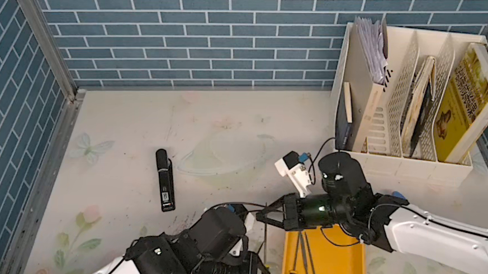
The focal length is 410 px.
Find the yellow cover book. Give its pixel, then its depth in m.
(477, 96), 0.901 m
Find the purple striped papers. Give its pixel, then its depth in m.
(372, 33), 0.936 m
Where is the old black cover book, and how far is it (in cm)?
(415, 125), 103.9 cm
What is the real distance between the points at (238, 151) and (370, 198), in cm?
46.8
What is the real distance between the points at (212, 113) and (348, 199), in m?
0.602
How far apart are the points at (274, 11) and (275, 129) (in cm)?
31.7
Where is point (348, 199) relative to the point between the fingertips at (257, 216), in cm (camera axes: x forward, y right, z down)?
-13.7, 14.5, -5.8
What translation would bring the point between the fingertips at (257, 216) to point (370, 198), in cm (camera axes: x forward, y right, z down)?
-11.3, 18.9, -5.5
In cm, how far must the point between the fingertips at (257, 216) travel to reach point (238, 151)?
31.1
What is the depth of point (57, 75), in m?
1.203
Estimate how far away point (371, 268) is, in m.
0.896
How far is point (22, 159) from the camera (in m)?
1.021
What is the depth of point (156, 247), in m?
0.562
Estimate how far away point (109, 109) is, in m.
1.197
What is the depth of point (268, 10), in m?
1.064
